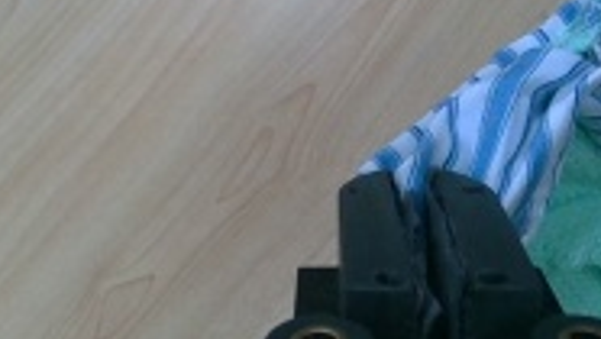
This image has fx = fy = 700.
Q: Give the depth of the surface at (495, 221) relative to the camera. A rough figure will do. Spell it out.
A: eighty-seven millimetres
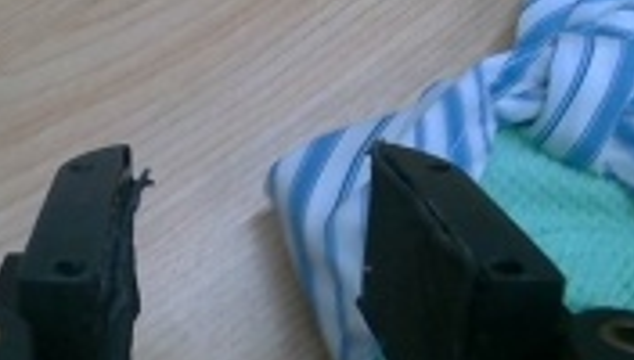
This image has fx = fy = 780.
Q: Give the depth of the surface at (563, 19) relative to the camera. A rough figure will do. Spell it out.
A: one hundred seventy-three millimetres
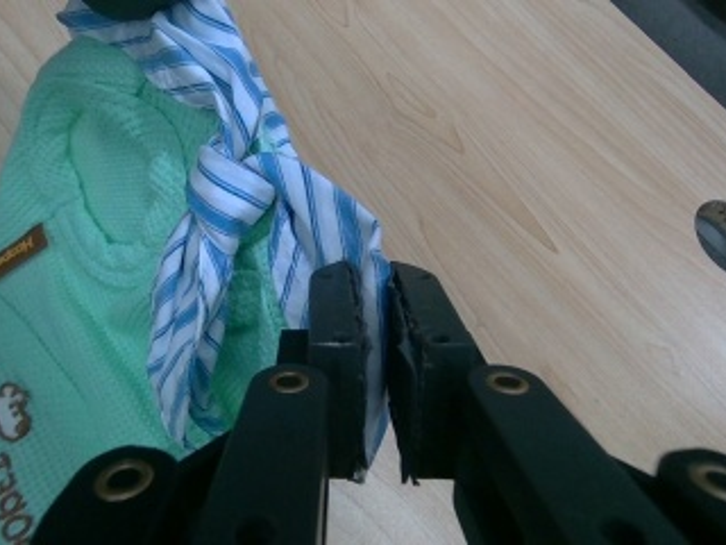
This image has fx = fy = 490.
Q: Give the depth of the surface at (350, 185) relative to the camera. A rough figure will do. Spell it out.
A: two hundred forty millimetres
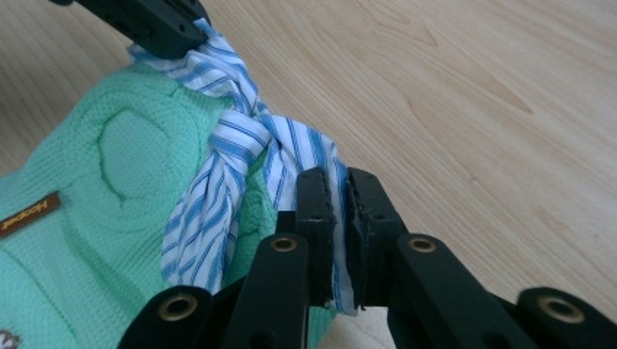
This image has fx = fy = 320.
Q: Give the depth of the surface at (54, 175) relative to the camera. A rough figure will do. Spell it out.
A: one hundred forty-eight millimetres
